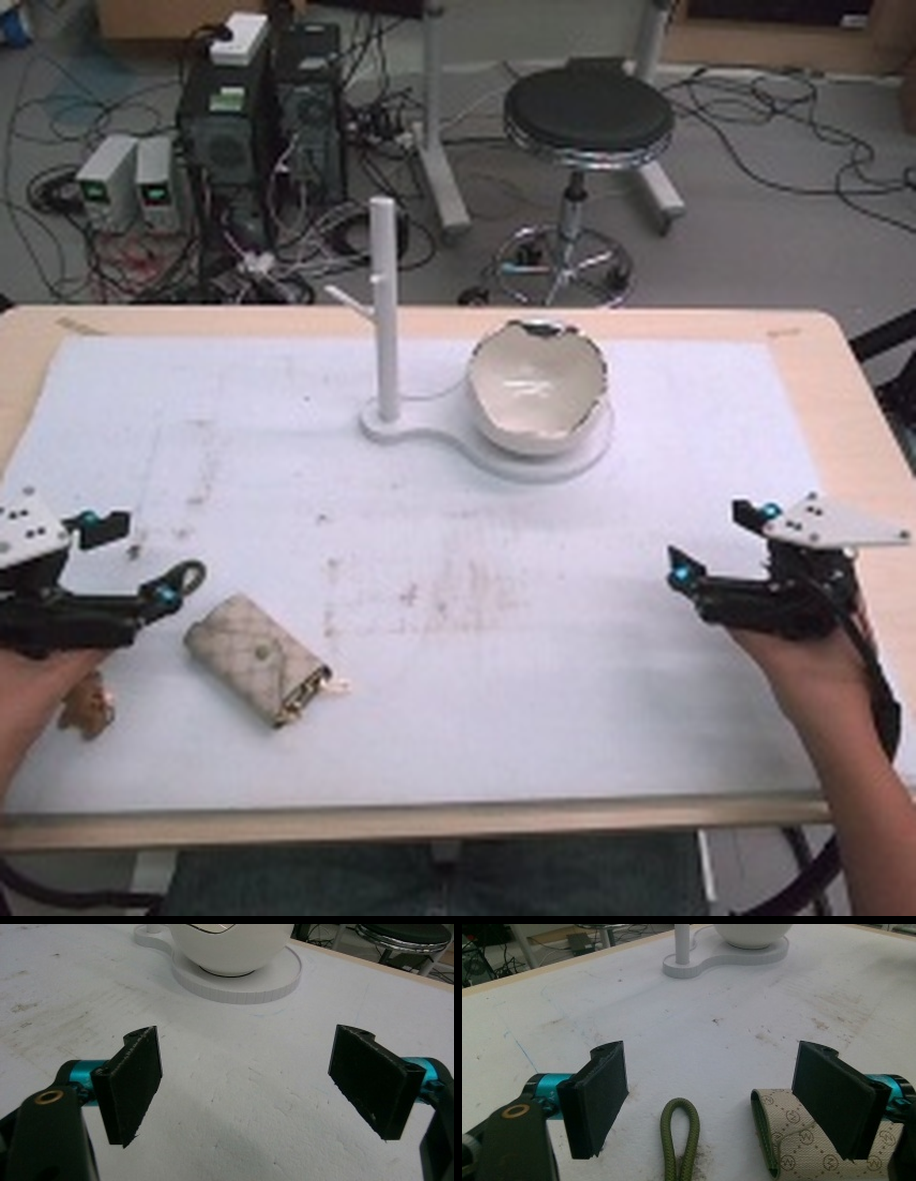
Question: What's the range from the camera to the bowl @ (230, 947), in mm?
Answer: 214

Question: Find which of pixel (243, 1051) and pixel (329, 939) lies farther from the camera.
Answer: pixel (329, 939)

Question: depth from camera for pixel (60, 1051)
Measure in mm.
Answer: 187

Question: Estimate depth: pixel (191, 974). Measure in mm.
Answer: 262

Question: i need the depth for pixel (15, 1043)
Measure in mm.
Answer: 192

Question: What is the depth value of pixel (77, 1090), in mm?
Answer: 78

Question: Estimate depth: pixel (50, 957). Measure in mm.
Answer: 297

Question: Kindly provide the distance between pixel (77, 1090) and pixel (15, 1043). Measure in mm.
Answer: 171

